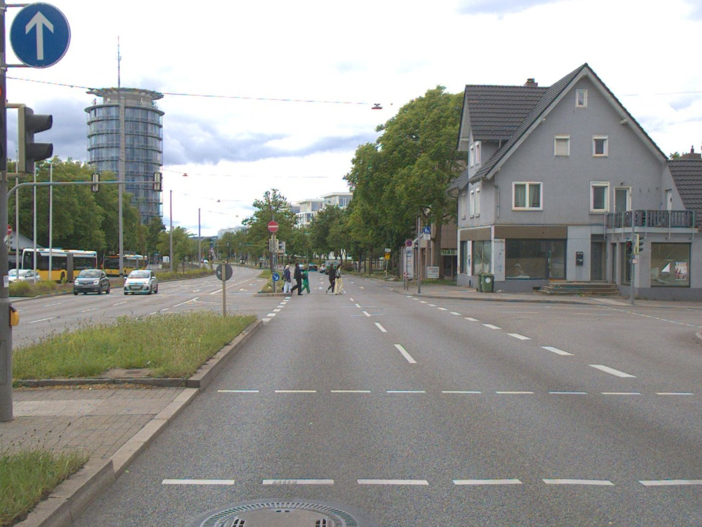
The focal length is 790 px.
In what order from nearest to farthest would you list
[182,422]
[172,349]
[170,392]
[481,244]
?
[182,422] → [170,392] → [172,349] → [481,244]

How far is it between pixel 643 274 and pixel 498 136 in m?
11.7

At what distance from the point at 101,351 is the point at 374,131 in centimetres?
5499

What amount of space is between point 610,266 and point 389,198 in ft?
69.9

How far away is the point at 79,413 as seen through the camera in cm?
794

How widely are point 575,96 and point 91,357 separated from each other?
38.1 metres

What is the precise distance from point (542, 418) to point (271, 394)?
320 cm

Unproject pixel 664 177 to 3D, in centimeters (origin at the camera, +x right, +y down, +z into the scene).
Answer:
(1737, -455, 4409)

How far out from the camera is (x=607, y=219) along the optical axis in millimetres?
44127

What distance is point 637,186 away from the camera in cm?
4422

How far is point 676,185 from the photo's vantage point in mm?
42686

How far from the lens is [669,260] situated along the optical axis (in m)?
43.5

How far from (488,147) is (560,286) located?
31.5 feet

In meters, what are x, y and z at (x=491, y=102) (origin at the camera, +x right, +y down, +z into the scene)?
(8.51, -9.30, 48.29)

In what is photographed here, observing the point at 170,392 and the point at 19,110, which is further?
the point at 170,392

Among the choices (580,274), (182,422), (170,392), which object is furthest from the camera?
(580,274)

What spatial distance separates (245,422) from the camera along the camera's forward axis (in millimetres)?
7866

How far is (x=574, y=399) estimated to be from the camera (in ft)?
31.7

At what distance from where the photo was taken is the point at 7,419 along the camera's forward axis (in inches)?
297

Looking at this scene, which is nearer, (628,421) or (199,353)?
(628,421)

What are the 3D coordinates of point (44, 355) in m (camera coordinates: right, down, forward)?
(-4.26, 1.22, 11.01)

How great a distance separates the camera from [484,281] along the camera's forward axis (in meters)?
44.0
